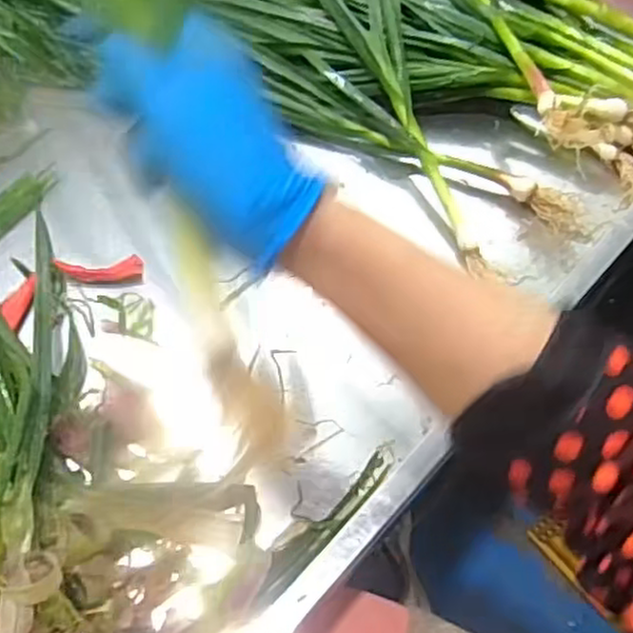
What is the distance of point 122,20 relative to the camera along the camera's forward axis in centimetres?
33.2

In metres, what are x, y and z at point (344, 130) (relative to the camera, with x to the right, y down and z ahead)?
(0.023, -0.160, 0.635)

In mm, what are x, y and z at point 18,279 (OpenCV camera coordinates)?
(-239, -29, 578)

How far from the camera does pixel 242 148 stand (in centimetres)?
29.1

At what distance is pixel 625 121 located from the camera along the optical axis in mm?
598

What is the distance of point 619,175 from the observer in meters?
0.613

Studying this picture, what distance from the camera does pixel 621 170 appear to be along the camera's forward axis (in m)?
0.612

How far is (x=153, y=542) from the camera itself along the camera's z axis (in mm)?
470

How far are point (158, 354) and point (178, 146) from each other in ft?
0.863

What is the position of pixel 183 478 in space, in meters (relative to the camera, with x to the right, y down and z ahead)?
(-0.092, 0.112, 0.494)

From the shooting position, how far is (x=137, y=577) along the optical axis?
18.03 inches

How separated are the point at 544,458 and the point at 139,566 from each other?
0.903ft

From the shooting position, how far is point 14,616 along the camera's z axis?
410 mm

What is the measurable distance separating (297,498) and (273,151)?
279mm

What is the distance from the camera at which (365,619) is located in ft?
1.820
